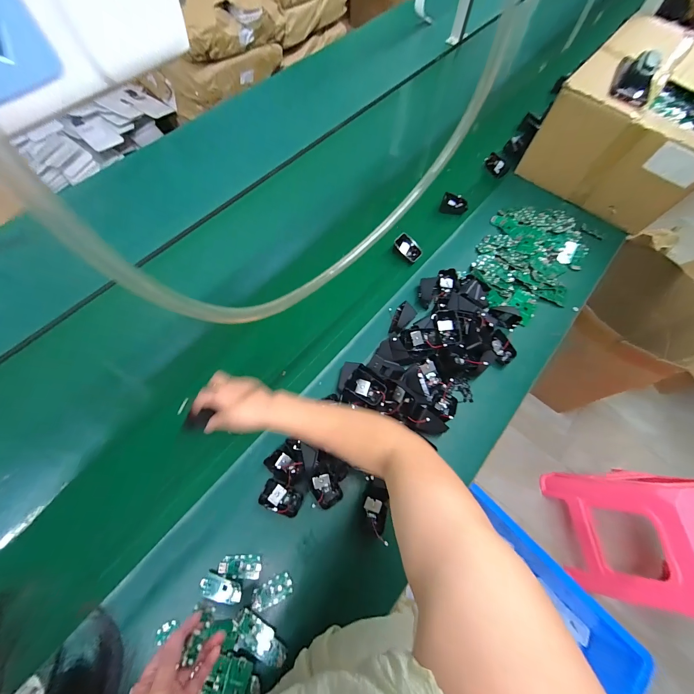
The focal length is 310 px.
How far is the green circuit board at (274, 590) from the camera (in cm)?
48.4
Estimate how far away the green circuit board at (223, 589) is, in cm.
48.0
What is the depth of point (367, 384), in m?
0.545
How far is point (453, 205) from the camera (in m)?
0.805
